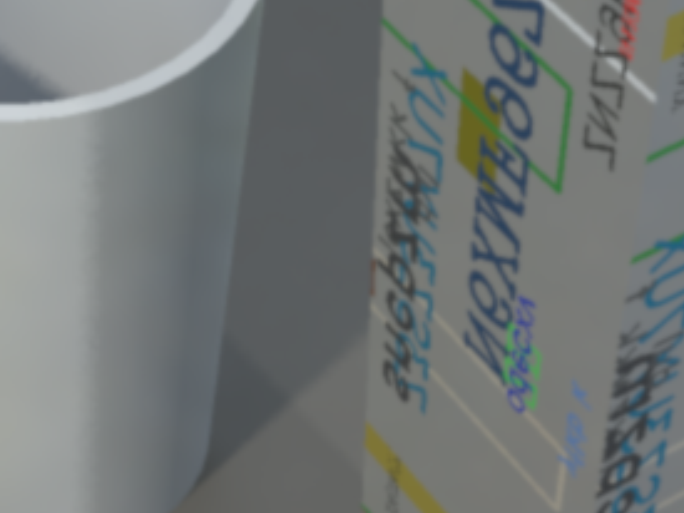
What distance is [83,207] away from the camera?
337 mm

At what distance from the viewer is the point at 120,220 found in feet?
1.12

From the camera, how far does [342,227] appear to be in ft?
1.50

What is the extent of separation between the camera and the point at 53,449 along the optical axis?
0.38 meters

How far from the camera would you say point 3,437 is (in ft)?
1.25

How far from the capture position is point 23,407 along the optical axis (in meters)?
0.37

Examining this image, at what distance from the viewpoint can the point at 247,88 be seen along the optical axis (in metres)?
0.35
